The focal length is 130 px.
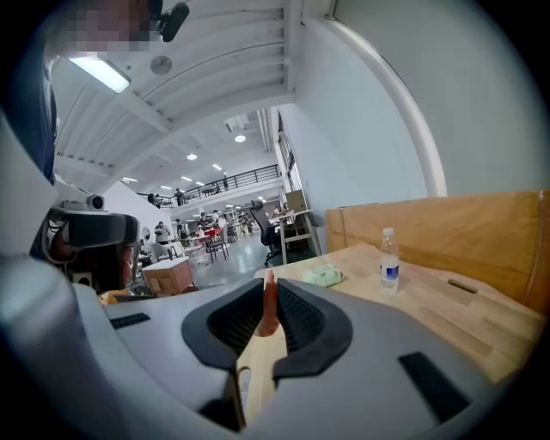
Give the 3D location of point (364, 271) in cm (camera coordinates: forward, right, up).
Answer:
(51.1, 42.8, -26.4)

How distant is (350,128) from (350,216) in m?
0.719

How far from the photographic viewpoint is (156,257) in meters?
2.351

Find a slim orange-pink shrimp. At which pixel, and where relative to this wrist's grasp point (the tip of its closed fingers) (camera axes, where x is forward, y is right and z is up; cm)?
[267, 308], offset (-1.2, 0.2, -2.4)

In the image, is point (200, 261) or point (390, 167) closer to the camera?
point (390, 167)

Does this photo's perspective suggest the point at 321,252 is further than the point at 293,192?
No

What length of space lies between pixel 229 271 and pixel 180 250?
5.158 ft

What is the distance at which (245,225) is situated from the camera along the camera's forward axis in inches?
167.59

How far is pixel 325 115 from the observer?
3.422ft

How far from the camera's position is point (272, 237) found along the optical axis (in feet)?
7.176

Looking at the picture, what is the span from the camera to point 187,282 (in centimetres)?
155.1

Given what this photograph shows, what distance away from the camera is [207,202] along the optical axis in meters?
4.237

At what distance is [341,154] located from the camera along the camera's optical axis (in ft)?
3.351

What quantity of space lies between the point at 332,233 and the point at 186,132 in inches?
101.14

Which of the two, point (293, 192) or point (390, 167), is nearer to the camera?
point (390, 167)

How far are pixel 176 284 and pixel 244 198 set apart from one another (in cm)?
340.6

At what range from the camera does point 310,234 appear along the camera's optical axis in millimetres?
1732

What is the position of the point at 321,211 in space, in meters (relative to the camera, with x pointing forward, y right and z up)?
(1.920, 0.733, 0.067)
